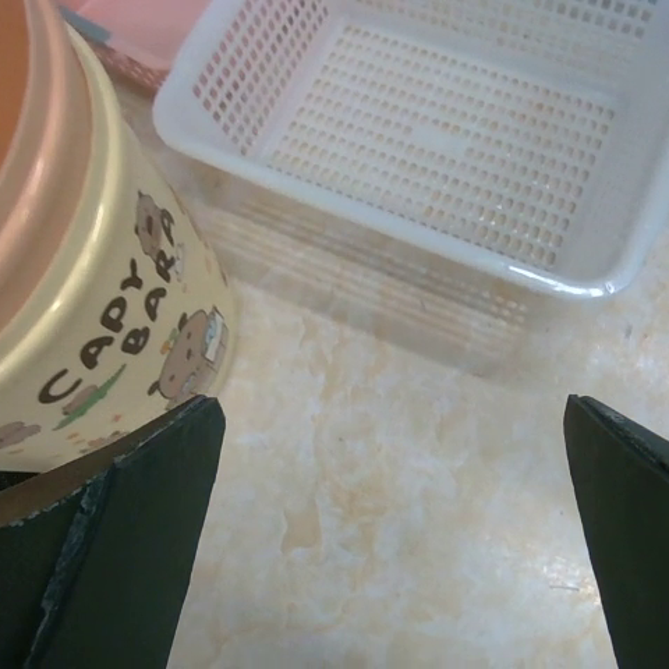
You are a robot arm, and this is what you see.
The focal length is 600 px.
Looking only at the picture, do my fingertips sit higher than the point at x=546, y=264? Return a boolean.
false
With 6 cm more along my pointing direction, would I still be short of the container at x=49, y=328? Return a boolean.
true
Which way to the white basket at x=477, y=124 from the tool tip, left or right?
right
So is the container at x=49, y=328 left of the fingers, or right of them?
left
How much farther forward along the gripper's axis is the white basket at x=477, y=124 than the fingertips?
15.4 in
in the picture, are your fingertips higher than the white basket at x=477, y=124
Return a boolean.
false
